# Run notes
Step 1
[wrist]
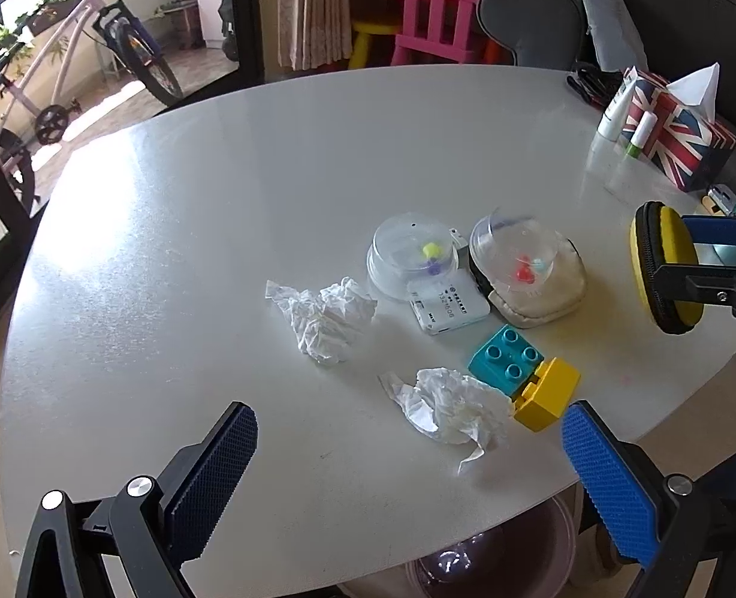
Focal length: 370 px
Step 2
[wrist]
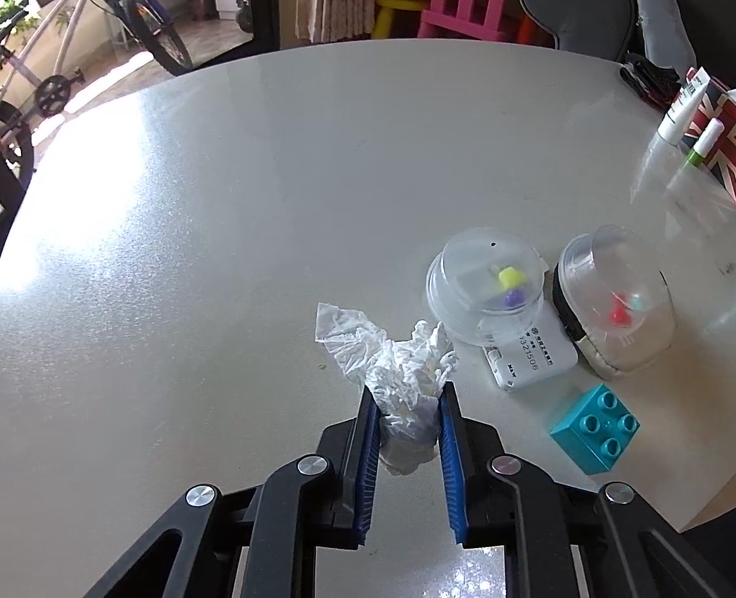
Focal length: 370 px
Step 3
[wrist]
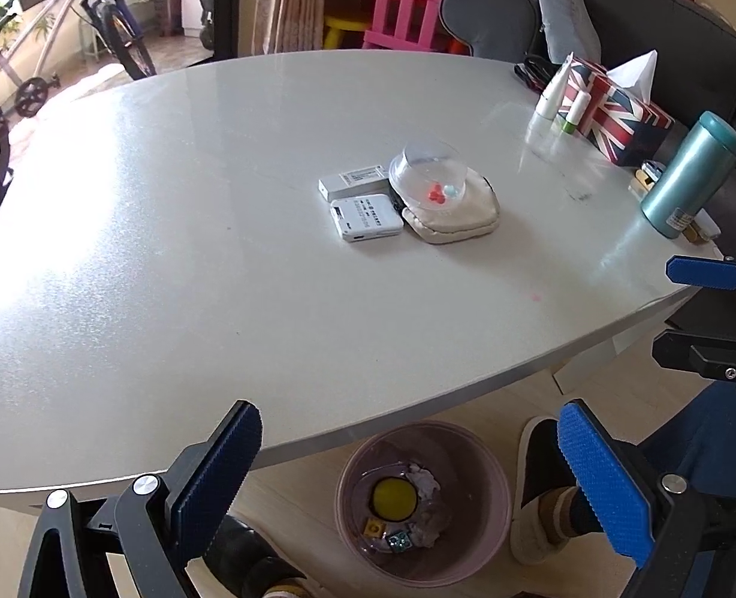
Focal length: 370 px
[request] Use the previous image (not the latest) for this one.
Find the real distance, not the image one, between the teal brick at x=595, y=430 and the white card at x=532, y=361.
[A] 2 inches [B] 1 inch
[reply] A
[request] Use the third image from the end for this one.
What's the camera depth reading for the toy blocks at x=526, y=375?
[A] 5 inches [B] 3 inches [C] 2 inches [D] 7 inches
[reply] D
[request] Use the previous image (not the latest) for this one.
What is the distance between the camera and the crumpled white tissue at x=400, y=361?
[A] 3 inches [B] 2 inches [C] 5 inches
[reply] C
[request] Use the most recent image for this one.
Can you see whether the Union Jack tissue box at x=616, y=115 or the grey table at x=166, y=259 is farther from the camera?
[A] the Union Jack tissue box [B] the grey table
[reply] A
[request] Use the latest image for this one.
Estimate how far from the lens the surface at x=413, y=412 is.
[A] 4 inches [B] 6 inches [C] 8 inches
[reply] C
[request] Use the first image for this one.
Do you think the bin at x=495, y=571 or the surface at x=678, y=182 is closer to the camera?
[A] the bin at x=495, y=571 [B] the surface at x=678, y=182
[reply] B
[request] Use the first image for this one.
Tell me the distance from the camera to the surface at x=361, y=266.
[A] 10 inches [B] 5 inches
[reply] A
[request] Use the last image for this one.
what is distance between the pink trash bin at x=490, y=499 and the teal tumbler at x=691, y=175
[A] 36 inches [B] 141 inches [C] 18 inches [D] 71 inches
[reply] C
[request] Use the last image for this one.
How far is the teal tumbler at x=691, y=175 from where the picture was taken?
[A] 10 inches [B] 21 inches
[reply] A
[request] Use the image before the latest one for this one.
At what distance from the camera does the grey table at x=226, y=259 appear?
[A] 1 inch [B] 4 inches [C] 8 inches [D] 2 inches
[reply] C
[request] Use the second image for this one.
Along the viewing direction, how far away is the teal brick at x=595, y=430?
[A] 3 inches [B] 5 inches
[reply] B
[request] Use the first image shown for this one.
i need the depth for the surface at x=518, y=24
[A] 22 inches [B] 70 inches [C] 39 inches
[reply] A
